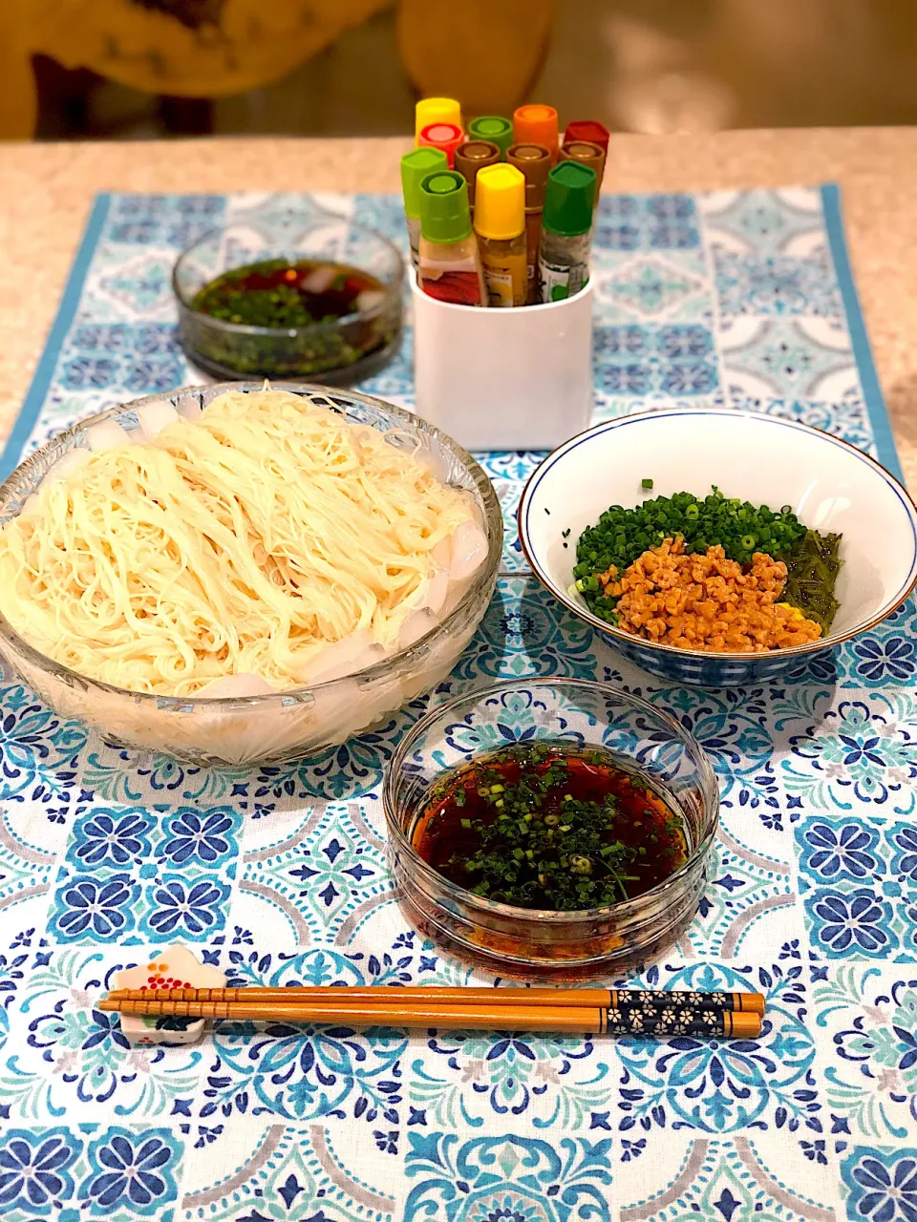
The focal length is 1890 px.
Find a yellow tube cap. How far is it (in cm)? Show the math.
Location: (501, 200)
Opposite edges: (499, 239), (501, 161)
Apparent size = sqrt((501 - 499)^2 + (239 - 161)^2) = 78 px
Physical size ≈ 3.3 cm
Distance from the camera = focal length * physical size / apparent size = 1890 * 3.3 / 78 = 80.0 cm
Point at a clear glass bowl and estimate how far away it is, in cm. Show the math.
Location: (581, 729)
Opposite edges: (383, 790), (708, 859)
Apparent size = sqrt((708 - 383)^2 + (859 - 790)^2) = 332 px
Physical size ≈ 12.5 cm
Distance from the camera = focal length * physical size / apparent size = 1890 * 12.5 / 332 = 71.2 cm
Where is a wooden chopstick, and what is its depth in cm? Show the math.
Location: (451, 995)
Opposite edges: (109, 995), (759, 1000)
Apparent size = sqrt((759 - 109)^2 + (1000 - 995)^2) = 650 px
Physical size ≈ 23.2 cm
Distance from the camera = focal length * physical size / apparent size = 1890 * 23.2 / 650 = 67.5 cm
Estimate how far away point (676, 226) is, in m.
1.08
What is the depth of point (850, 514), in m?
0.80
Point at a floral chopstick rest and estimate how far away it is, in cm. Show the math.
Location: (166, 978)
Opposite edges: (138, 1042), (190, 951)
Apparent size = sqrt((190 - 138)^2 + (1042 - 951)^2) = 105 px
Physical size ≈ 3.8 cm
Distance from the camera = focal length * physical size / apparent size = 1890 * 3.8 / 105 = 68.4 cm
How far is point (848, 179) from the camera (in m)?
1.13
